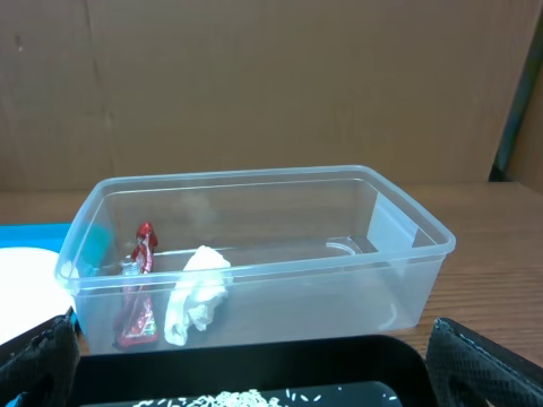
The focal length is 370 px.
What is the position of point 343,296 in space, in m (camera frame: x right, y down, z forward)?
(0.059, 0.078, 0.311)

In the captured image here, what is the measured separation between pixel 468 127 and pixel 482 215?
0.566 ft

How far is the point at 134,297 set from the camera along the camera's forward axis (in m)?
0.27

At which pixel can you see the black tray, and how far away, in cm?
[253,367], 27.5 cm

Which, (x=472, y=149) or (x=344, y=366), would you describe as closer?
(x=344, y=366)

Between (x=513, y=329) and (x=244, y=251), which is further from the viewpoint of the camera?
(x=244, y=251)

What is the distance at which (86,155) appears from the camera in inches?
22.90

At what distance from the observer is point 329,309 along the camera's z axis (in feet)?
1.03

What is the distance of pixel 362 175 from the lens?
0.45m

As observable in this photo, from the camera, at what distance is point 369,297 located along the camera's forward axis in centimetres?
31.9

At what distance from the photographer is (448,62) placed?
23.75 inches

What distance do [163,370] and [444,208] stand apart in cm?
49.6

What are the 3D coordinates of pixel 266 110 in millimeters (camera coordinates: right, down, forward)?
(-9, -151, 593)

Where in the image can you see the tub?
[389, 244]

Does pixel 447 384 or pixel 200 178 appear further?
pixel 200 178

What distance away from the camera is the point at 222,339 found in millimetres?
310

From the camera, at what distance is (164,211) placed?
42.4 cm

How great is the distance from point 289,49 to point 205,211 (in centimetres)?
29.2

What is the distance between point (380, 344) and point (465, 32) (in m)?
0.53
